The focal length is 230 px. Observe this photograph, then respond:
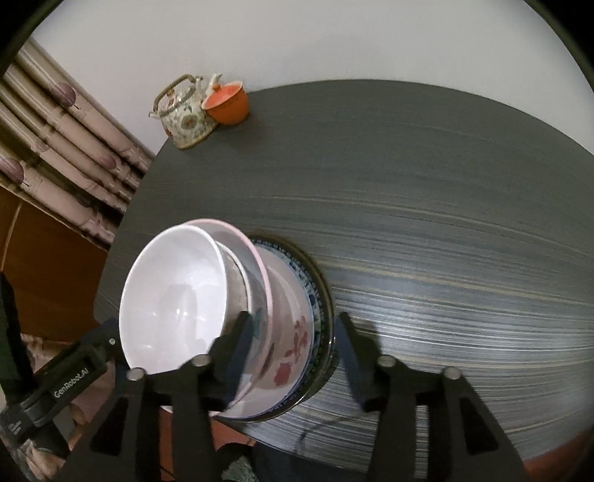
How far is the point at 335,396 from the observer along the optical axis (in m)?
0.17

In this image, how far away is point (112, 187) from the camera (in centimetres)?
65.2

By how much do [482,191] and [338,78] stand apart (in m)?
0.34

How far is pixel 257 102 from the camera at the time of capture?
39.6 cm

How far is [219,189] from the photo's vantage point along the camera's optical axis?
30.9cm

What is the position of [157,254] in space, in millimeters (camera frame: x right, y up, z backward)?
(-103, 2, -153)

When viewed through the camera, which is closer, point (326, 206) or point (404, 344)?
point (404, 344)

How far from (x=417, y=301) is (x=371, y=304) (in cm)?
4.3

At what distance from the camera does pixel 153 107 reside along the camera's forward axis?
1.157 feet

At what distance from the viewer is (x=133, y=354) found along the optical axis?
12.3 cm

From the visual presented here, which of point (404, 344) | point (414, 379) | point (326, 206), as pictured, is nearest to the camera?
point (414, 379)

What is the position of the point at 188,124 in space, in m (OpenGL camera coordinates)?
(-0.203, 0.260, -0.356)

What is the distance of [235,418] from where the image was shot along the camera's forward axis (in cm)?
15.8

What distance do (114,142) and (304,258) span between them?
2.985ft

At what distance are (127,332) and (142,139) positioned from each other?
0.87 m

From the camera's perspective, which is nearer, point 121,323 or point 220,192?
point 121,323

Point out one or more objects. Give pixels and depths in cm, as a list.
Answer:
- white floral bowl [289, 334]: 17.7 cm
- dark plate [324, 296]: 18.5 cm
- pink-rimmed bowl [256, 260]: 13.0 cm
- orange lidded cup [228, 101]: 31.6 cm
- plain white bowl [174, 296]: 16.3 cm
- dark grey table [408, 185]: 22.2 cm

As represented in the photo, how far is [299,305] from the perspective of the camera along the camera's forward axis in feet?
0.61
